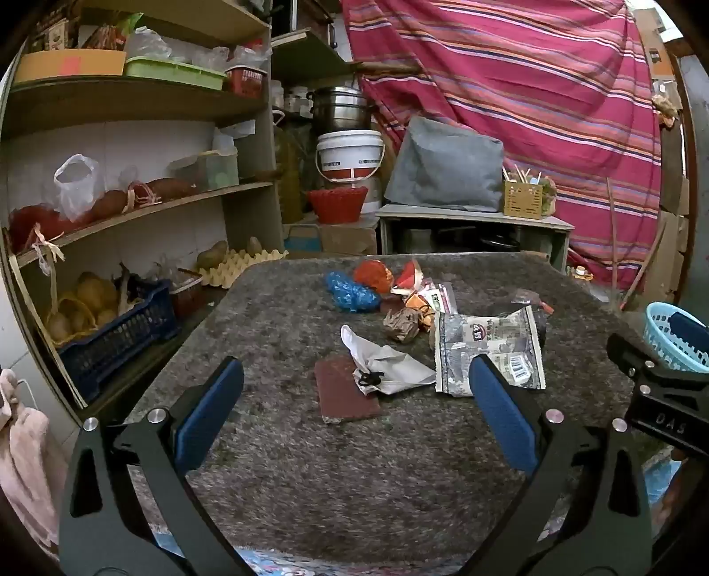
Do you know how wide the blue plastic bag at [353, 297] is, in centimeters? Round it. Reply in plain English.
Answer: Best guess: 5 centimeters.
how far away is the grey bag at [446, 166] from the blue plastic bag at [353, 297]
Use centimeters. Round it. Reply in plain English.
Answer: approx 79 centimeters
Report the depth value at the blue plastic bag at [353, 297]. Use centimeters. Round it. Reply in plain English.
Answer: It's about 41 centimeters away.
